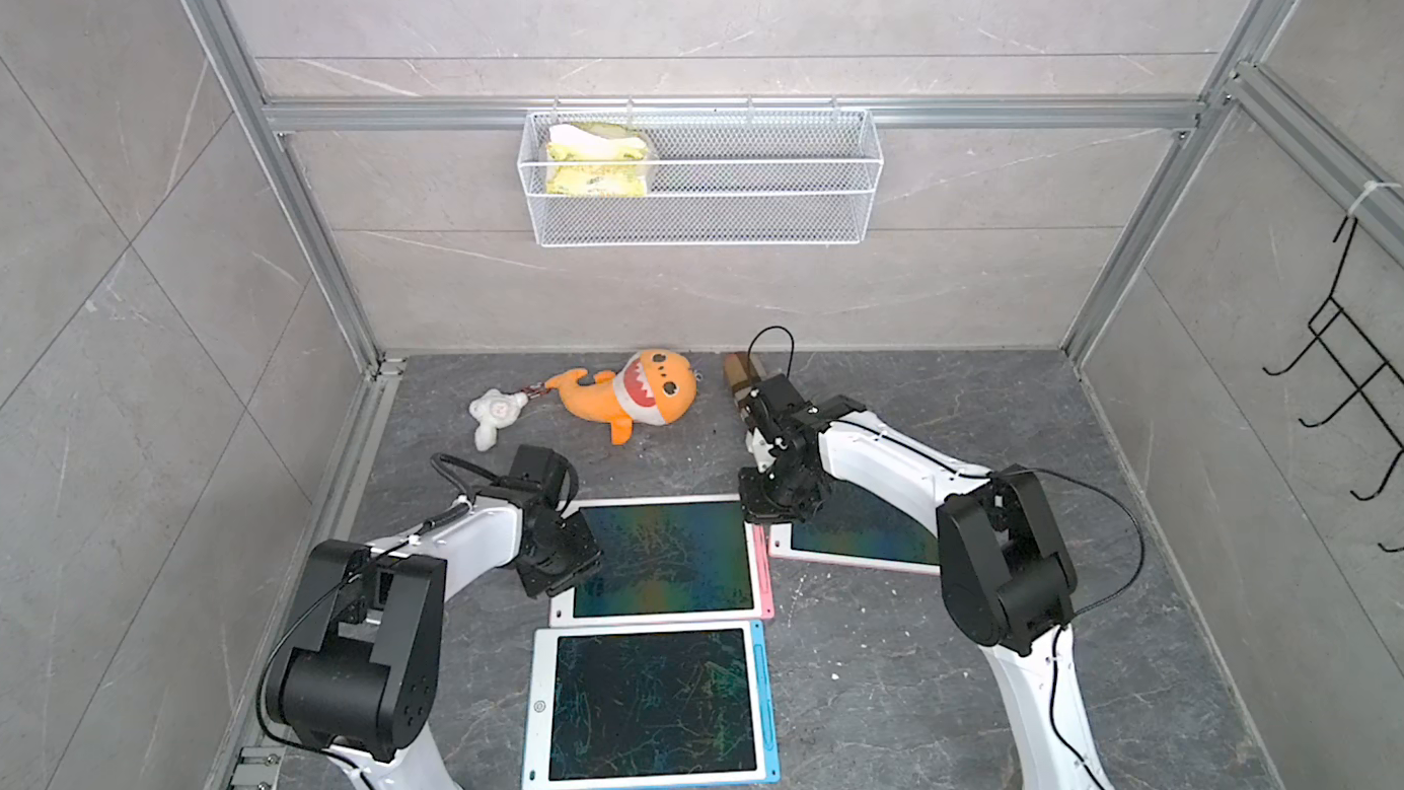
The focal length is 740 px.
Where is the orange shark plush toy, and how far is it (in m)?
(651, 386), 1.071 m
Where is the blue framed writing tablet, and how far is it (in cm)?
(618, 707), 86.0 cm
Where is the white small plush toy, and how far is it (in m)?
(493, 412), 1.100 m
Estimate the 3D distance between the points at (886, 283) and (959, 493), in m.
0.619
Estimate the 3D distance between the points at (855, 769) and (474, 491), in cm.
51.8
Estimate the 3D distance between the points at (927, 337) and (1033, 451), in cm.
25.7
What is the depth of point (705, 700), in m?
0.866
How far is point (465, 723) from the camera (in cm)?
85.6
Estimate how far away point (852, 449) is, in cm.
71.5
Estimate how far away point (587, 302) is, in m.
1.177
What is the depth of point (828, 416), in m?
0.766
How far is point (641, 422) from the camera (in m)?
1.104
